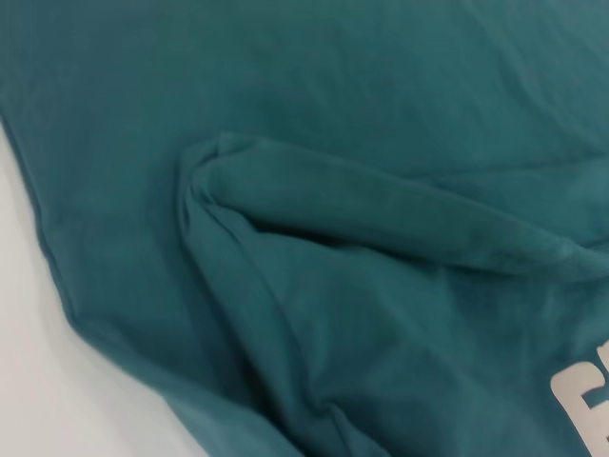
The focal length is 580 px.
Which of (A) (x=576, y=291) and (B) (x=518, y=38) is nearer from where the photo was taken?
(A) (x=576, y=291)

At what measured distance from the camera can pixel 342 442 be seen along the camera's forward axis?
0.742 ft

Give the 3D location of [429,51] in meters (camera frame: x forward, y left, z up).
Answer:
(0.359, -0.081, 0.111)

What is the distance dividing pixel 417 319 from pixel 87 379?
0.463ft

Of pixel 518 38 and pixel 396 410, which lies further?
pixel 518 38

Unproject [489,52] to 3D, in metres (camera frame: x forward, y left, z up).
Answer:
(0.377, -0.123, 0.116)

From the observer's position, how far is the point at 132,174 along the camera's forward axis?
25.6cm

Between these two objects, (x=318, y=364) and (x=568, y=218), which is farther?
(x=568, y=218)

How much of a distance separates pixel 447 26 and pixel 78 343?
0.295 metres

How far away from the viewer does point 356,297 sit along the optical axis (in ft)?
0.840

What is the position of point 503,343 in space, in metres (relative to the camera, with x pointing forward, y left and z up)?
(0.276, -0.097, -0.053)

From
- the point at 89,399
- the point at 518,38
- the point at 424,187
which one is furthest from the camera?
the point at 518,38

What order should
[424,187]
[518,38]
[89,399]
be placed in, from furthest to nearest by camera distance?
[518,38]
[424,187]
[89,399]

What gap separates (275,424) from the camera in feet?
0.748

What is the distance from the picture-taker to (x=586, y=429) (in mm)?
269

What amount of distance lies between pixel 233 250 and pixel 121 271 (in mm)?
46

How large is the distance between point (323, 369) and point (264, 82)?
0.505 feet

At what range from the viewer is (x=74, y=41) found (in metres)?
0.280

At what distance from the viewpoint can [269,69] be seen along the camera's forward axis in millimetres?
311

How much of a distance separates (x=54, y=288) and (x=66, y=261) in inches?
0.44

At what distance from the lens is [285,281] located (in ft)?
0.815

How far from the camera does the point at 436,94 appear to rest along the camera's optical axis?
0.343 meters

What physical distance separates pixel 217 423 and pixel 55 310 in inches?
2.96
